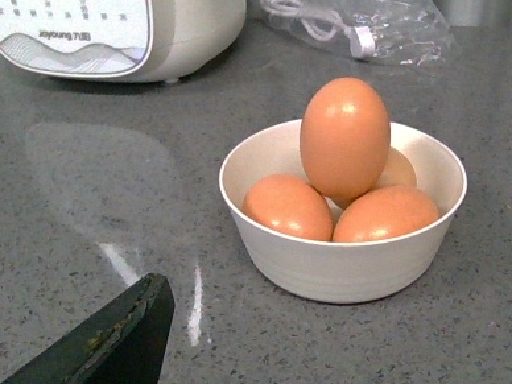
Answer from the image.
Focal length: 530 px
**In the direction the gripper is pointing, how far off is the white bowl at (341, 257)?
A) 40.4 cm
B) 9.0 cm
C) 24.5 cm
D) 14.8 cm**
B

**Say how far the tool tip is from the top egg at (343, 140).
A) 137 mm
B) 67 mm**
A

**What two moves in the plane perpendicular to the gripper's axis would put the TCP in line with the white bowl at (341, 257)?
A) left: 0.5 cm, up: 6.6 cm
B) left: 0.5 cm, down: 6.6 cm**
B

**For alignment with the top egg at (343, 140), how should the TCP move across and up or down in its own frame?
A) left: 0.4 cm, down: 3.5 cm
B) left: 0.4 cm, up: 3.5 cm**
A

